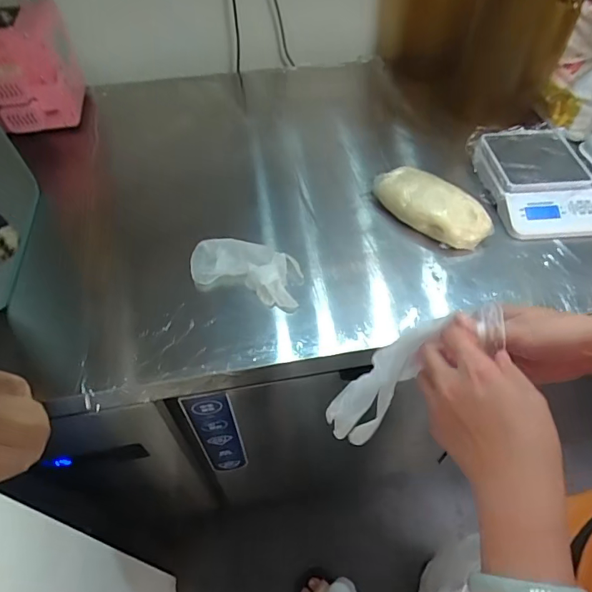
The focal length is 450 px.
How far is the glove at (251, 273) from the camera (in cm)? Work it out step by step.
Edges: (191, 255), (301, 283)
Physical size: about 17.2 cm
Apparent size = sqrt((301 - 191)^2 + (283 - 255)^2) = 114 px
Distance = focal length * physical size / apparent size = 450 * 17.2 / 114 = 67.9 cm
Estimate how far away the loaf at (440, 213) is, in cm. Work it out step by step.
Edges: (376, 177), (489, 235)
Physical size: about 20.8 cm
Apparent size = sqrt((489 - 376)^2 + (235 - 177)^2) = 127 px
Distance = focal length * physical size / apparent size = 450 * 20.8 / 127 = 73.7 cm
